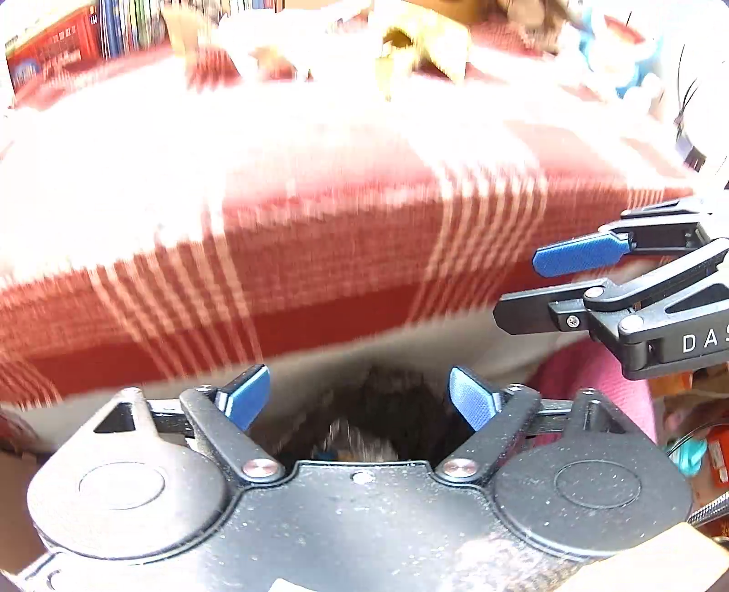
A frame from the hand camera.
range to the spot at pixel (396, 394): 16 inches.
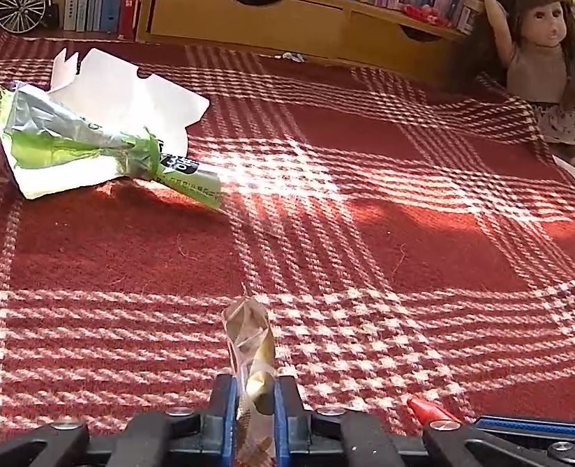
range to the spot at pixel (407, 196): 15 inches.
